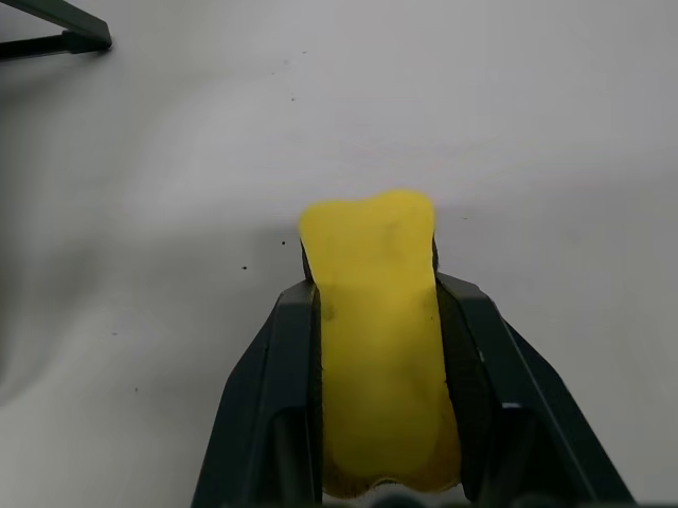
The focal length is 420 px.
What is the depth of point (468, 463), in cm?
7.1
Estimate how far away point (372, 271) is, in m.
0.10
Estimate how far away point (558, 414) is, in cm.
6.1
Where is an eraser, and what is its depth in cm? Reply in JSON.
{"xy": [375, 348], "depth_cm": 8.5}
